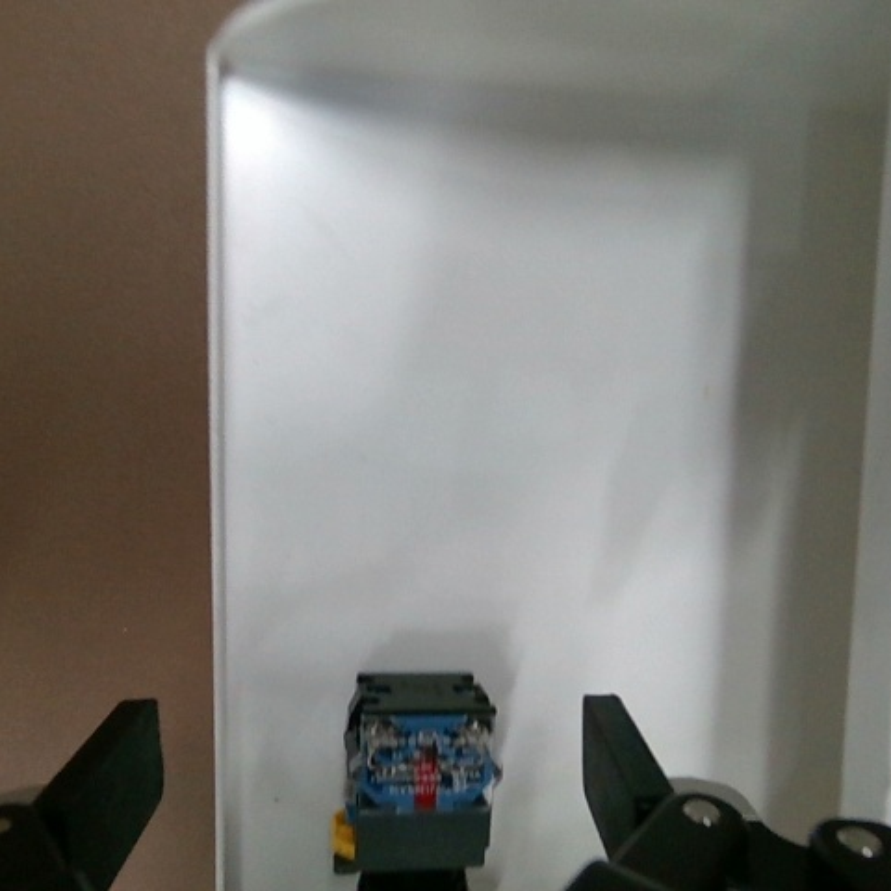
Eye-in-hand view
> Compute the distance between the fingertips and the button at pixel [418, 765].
roughly 32 millimetres
